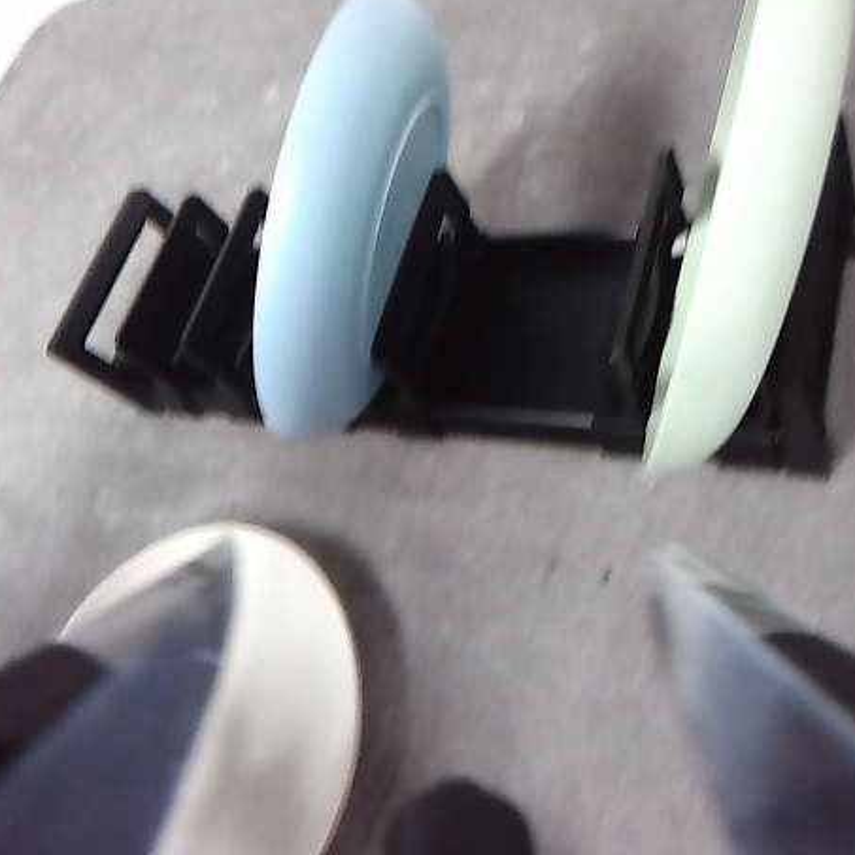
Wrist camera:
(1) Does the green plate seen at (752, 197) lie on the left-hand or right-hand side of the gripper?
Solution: right
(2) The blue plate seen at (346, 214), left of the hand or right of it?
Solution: left
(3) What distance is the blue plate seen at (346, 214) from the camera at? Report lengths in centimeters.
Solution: 29.0
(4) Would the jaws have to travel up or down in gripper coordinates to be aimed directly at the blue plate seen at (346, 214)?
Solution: up
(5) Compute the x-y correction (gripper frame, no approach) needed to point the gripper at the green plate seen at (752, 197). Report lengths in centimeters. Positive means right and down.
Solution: (7.5, -4.3)
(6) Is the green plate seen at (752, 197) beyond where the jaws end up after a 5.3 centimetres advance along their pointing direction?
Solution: Yep.
